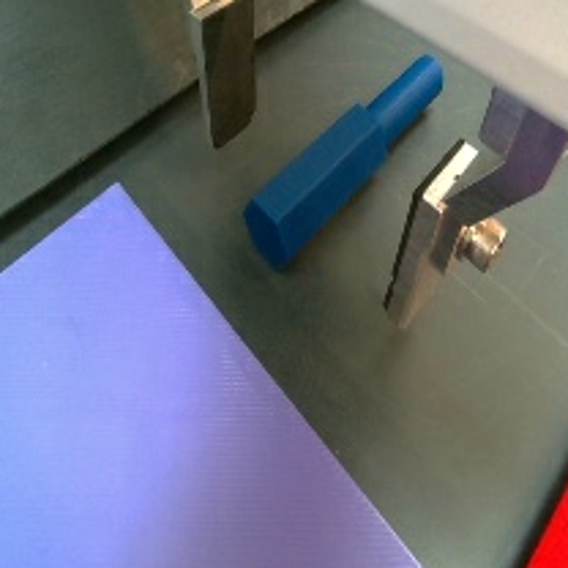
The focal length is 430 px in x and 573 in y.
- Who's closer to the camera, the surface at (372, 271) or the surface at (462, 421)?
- The surface at (462, 421) is the nearer one.
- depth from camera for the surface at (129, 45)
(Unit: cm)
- Estimated at 17.2 cm.
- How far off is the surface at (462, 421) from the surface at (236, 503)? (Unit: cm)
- Just about 8.8 cm.
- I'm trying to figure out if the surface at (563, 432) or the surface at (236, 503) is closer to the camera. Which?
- Should be the surface at (236, 503).
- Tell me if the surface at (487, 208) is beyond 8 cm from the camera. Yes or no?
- Yes
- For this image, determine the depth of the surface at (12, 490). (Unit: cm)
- Looks like 6.7 cm.
